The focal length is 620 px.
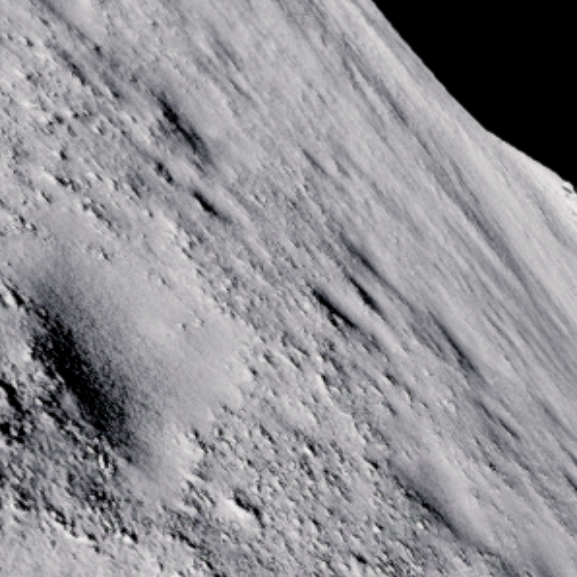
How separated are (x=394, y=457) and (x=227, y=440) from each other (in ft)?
5.14

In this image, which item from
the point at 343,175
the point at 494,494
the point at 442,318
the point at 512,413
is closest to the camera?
the point at 494,494

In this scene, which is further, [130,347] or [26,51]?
[26,51]

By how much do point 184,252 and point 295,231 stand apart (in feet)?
7.44

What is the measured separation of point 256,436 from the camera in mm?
3498

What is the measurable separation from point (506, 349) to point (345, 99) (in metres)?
7.42

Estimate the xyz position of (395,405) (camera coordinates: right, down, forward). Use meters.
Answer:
(0.91, 0.99, 5.10)

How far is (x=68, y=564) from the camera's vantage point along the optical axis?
2215 millimetres

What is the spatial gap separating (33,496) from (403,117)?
1992 cm

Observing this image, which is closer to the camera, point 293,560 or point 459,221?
point 293,560

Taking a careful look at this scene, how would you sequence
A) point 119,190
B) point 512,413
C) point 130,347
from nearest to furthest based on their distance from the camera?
point 130,347 → point 119,190 → point 512,413

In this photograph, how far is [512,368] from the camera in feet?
30.5

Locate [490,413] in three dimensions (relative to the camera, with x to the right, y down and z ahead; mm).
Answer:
(2348, 1439, 6795)

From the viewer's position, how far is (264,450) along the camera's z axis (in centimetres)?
344

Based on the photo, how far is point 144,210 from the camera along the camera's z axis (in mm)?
4747

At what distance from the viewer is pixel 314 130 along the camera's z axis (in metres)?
11.0

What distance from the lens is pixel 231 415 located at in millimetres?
3506

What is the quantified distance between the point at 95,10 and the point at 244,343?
4.69 metres

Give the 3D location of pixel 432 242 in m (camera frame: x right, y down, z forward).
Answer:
(2.78, -0.84, 11.83)

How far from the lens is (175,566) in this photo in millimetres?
2458

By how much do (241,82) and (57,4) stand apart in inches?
127

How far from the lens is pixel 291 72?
1263cm

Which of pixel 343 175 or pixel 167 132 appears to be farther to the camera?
pixel 343 175
